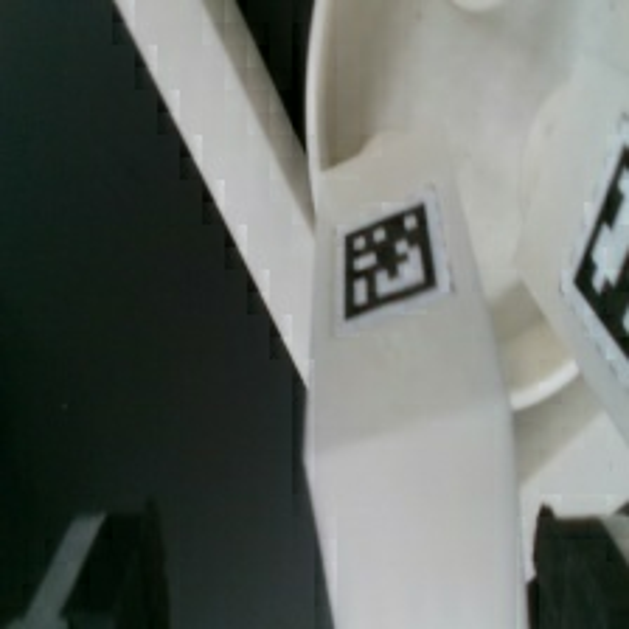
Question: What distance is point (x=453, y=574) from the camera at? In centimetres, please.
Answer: 8.7 cm

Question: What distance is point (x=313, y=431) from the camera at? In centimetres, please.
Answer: 9.1 cm

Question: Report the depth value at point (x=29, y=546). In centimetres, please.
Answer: 22.0 cm

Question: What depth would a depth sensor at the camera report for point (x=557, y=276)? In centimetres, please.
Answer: 12.0 cm

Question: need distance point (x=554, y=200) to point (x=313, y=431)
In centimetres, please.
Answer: 8.1 cm

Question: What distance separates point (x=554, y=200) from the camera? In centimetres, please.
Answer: 12.5 cm

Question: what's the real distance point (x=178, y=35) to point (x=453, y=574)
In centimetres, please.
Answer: 10.5 cm

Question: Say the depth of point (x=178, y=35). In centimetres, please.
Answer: 12.5 cm

